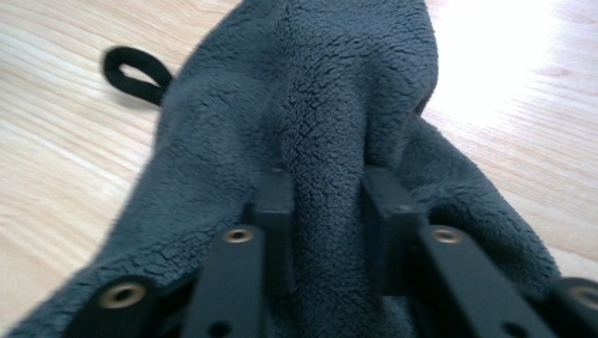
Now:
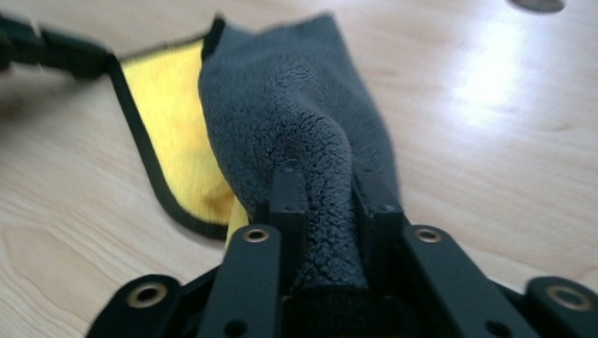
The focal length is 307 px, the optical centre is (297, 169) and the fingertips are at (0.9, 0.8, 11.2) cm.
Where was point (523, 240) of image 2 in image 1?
[594, 231]
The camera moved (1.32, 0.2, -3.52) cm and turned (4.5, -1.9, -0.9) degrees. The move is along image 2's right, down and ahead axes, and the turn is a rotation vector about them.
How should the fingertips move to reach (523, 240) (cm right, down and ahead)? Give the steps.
Match in image 1: (594, 231)
Lens distortion: small
With the camera's turn undone = (594, 231) rotated by (-4.5, 1.9, 0.9) degrees = (620, 264)
Parallax in x = 620 - 523 = 97 px
Pixels from centre = 620 - 297 = 323 px
Depth = (focal length * move right - pixels from centre * move ahead) / parallax = (307 * 1.32 - 323 * (-3.52)) / 97 = (405.24 - (-1136.96)) / 97 = 1542.2 / 97 = 15.9 cm
Right of the camera ~ 11.9 cm
Down from the camera ~ 3.7 cm
Offset = (right, down, depth) - fingertips = (11.9, 3.7, 15.9) - (0.9, 0.8, 11.2) = (11.0, 2.9, 4.7) cm
If I closed now, would that point be between the fingertips? no
